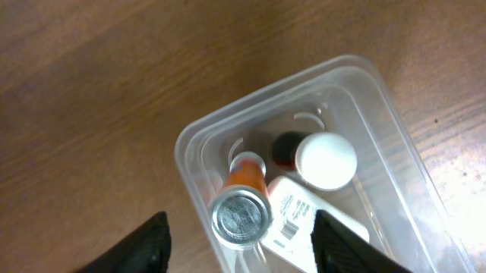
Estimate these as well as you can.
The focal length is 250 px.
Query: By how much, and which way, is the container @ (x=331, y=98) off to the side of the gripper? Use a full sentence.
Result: The left/right gap between the gripper fingers and the container @ (x=331, y=98) measures 8.7 centimetres to the right.
